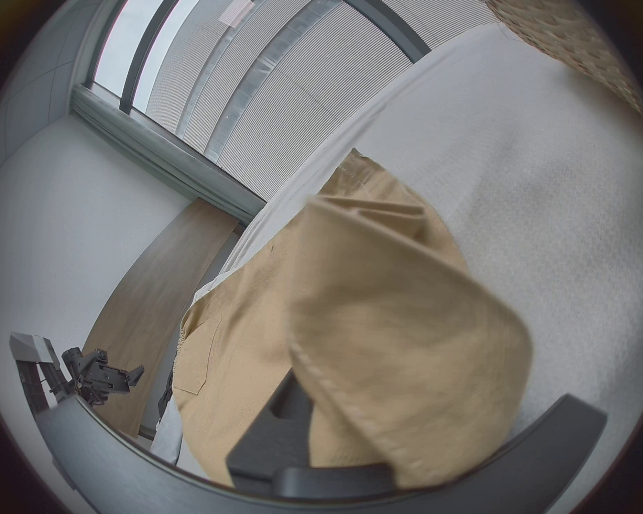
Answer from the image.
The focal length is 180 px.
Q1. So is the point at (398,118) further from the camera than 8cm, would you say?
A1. Yes

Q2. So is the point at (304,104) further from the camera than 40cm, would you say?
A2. Yes

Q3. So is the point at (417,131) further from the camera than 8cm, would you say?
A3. Yes

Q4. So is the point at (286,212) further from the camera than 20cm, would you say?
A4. Yes

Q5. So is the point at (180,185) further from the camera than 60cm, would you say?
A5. Yes

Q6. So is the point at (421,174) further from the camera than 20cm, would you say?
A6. No

